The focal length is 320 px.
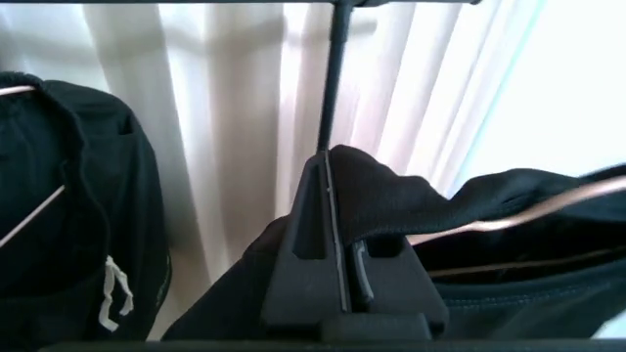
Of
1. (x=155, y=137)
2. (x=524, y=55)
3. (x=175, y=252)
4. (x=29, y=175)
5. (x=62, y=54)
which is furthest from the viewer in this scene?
(x=524, y=55)

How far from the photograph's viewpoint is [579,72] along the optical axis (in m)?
1.097

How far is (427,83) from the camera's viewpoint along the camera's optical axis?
850 mm

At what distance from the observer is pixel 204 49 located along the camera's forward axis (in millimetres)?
494

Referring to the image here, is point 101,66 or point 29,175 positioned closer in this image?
point 29,175

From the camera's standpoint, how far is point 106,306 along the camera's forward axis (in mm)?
382

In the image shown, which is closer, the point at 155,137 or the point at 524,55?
the point at 155,137

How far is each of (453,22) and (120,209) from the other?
2.615 ft

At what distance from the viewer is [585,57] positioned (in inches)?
42.37

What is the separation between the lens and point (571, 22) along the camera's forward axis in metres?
1.051

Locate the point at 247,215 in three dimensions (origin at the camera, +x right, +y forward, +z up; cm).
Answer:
(-14.2, 73.8, -9.0)

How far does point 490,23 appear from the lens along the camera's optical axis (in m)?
0.834

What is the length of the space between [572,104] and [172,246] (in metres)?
1.385

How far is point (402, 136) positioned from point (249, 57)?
21.18 inches

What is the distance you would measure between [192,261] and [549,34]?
4.160ft

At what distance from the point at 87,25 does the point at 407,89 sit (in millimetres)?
682

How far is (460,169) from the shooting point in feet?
4.009

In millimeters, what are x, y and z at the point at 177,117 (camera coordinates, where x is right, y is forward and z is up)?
(-220, 528, 99)

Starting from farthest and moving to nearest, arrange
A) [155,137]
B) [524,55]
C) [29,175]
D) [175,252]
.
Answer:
[524,55] → [175,252] → [155,137] → [29,175]

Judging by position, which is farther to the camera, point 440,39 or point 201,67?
point 440,39

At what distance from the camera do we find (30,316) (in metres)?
0.264

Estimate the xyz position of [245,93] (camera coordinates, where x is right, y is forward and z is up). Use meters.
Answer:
(-0.113, 0.569, 0.150)

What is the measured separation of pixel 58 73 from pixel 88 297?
0.294 m
